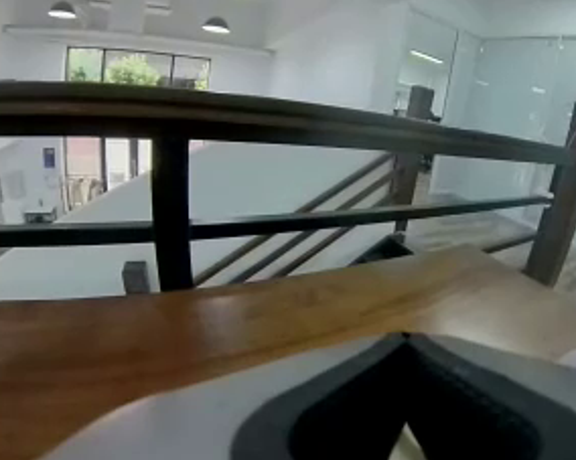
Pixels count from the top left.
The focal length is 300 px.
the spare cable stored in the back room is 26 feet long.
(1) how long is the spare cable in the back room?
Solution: the spare cable is 26 feet long.
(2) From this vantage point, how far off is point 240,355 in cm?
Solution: 39
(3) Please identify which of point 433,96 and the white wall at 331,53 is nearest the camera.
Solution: point 433,96
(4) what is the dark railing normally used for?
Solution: it keeps people from falling over the edge and gives them something to hold on to.
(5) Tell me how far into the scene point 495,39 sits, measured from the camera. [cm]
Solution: 294
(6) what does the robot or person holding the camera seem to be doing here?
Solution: it seems to be moving a gripper around near a railing by a staircase, with no clear object being handled.
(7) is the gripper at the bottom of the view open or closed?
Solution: hard to tell from this view
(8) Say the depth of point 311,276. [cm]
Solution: 56
